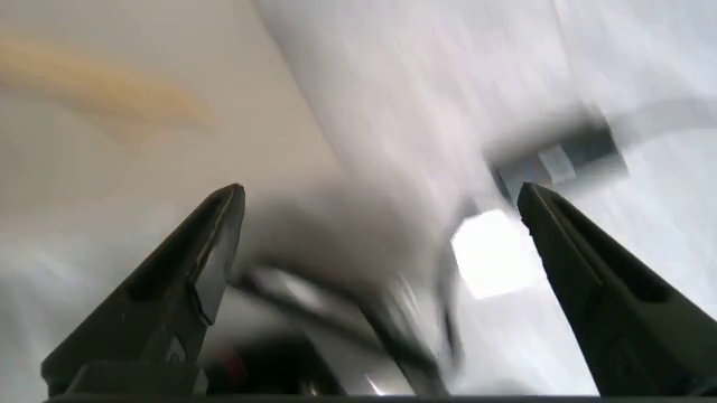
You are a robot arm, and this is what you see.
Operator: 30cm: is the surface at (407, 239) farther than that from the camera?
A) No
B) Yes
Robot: B
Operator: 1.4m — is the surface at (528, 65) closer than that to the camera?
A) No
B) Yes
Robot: B
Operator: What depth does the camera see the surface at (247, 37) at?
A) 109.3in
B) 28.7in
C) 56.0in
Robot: B
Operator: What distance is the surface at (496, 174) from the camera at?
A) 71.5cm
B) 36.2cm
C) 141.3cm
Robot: A
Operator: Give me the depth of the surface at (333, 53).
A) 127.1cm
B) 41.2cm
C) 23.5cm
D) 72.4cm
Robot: D
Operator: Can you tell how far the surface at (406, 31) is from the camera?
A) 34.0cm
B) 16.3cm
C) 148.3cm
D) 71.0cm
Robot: D
